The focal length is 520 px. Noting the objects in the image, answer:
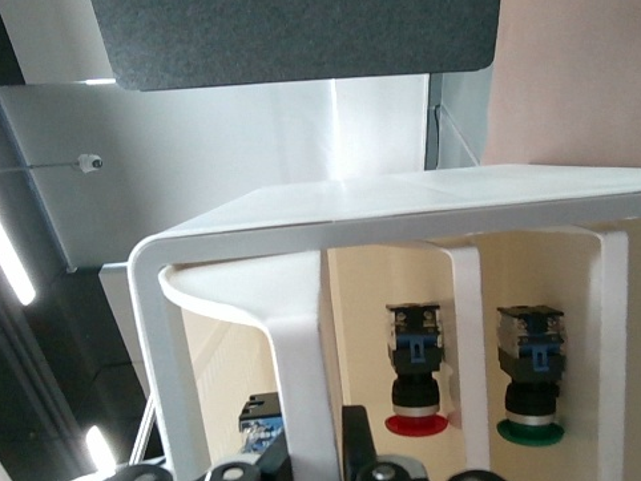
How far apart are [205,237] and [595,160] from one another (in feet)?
1.09

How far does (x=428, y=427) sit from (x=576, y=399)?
0.09m

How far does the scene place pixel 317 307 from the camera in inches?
5.20

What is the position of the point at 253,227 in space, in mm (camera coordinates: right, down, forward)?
(-26, -5, 207)

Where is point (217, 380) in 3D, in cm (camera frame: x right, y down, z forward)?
(-5.4, 7.4, 27.5)

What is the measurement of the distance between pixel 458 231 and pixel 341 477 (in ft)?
0.37

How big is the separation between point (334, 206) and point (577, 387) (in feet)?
0.53

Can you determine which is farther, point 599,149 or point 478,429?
point 599,149

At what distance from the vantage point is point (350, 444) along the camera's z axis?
0.437 feet

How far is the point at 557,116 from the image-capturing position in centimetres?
45.8

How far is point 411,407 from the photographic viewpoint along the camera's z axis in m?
0.30

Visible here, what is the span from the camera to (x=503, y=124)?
1.973ft

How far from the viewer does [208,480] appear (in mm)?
116

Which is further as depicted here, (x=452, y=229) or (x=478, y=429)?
(x=478, y=429)

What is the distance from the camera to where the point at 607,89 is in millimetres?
375

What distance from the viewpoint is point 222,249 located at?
20.7cm

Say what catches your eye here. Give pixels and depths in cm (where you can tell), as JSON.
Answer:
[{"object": "drawer", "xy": [311, 372], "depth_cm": 12.6}, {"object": "green-capped button", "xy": [529, 385], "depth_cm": 28.7}, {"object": "red-capped button", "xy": [415, 380], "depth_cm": 30.5}, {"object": "cabinet", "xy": [491, 193]}]
